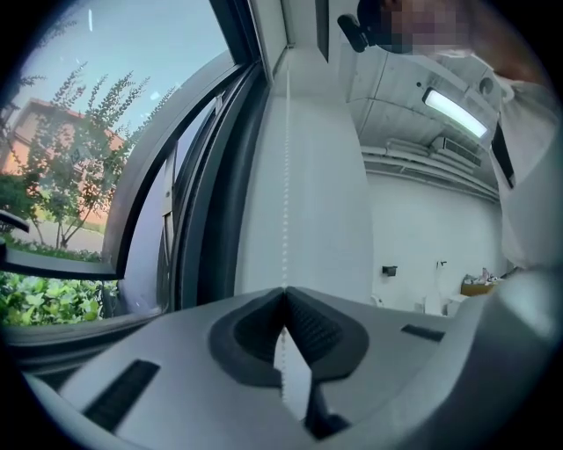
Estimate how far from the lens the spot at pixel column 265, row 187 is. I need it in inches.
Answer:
9.7 inches
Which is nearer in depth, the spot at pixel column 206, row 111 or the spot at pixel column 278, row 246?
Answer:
the spot at pixel column 278, row 246
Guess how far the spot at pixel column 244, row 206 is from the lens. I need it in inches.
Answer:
9.5 inches
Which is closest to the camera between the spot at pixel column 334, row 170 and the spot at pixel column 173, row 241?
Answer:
the spot at pixel column 173, row 241
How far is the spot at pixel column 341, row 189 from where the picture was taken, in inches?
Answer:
8.7 inches
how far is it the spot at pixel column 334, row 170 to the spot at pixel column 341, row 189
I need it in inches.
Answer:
1.7 inches
